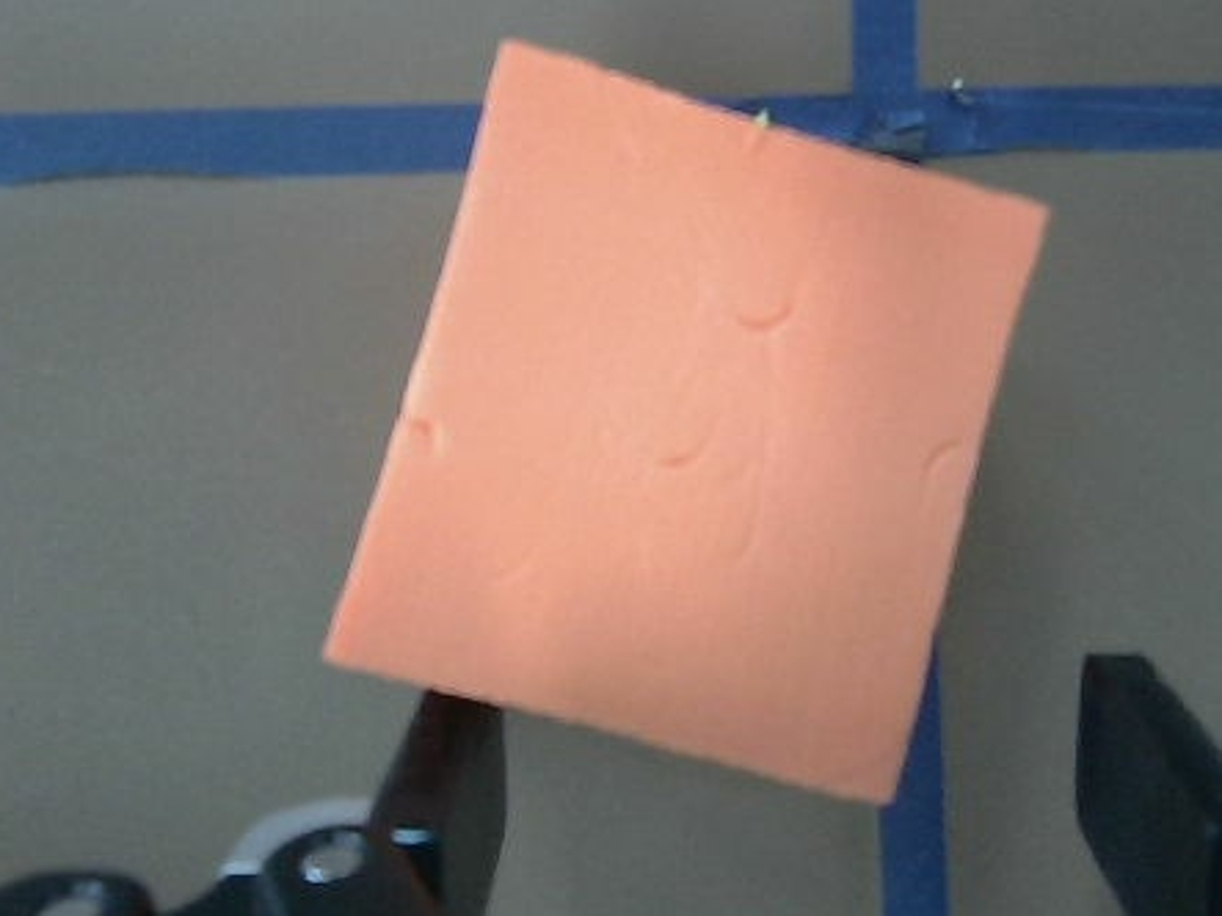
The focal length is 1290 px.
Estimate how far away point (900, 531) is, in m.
0.131
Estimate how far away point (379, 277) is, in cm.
18.9
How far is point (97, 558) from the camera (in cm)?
18.5
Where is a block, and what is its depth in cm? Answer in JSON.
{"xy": [666, 511], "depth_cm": 13.0}
